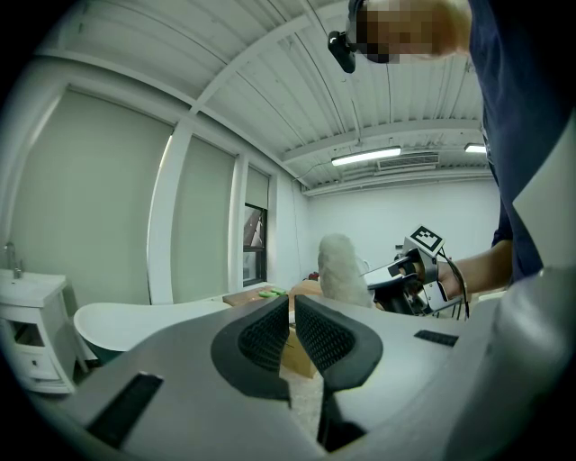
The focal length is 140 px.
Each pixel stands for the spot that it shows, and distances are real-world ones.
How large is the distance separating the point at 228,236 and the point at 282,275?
126.6 cm

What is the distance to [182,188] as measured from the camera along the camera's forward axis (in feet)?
4.003

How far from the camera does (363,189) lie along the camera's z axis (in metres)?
3.031

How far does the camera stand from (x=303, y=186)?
3.427 m

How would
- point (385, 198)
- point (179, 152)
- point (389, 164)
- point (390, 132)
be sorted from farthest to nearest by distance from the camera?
point (385, 198) → point (389, 164) → point (390, 132) → point (179, 152)

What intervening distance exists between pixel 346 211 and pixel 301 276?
1.946 m

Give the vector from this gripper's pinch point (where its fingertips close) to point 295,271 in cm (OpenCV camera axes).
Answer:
(9.3, 85.0, 280.6)

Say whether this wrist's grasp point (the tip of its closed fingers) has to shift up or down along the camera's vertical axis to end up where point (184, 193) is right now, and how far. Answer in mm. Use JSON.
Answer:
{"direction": "up", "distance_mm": 467}

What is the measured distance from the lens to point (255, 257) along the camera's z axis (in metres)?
2.452

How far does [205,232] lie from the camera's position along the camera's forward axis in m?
1.468

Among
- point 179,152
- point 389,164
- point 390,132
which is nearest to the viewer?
point 179,152

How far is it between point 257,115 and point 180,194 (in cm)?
138.9

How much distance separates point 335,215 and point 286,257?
167.4cm

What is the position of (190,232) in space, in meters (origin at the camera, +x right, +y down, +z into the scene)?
(-1.117, 0.025, 1.308)

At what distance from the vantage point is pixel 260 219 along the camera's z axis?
8.330 feet

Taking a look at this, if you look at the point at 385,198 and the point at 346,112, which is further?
the point at 385,198

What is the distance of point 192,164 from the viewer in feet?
4.259

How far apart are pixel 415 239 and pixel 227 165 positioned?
7.036ft

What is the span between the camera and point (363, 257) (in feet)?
9.550

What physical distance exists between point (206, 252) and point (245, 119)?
1819 millimetres

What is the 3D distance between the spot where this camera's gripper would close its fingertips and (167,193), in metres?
1.529

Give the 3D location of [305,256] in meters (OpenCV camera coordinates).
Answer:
(0.365, 0.648, 3.371)

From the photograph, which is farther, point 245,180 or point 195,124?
point 245,180

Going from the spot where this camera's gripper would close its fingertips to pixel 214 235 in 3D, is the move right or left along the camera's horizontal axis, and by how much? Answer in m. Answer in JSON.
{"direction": "left", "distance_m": 0.964}

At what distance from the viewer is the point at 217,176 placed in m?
1.606

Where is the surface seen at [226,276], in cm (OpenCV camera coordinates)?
(-86.9, 62.5, 167.4)

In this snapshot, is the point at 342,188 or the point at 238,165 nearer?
the point at 238,165
